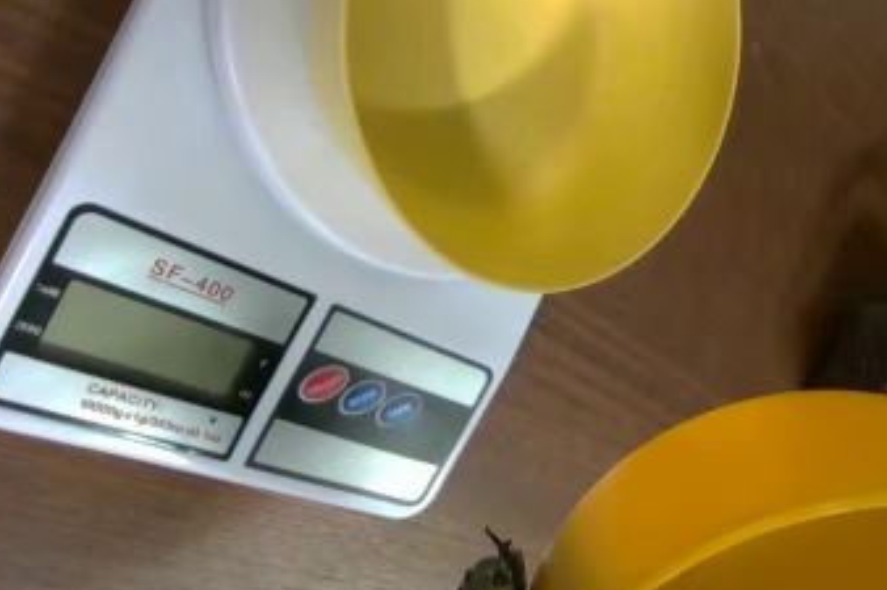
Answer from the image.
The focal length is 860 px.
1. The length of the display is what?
Physically, the display is about 4.9 cm in length.
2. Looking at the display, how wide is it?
Measured across, the display comes to 1.8 cm.
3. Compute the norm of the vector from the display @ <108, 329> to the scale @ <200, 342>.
Measured point to point, the display @ <108, 329> and the scale @ <200, 342> are 2.3 cm apart.
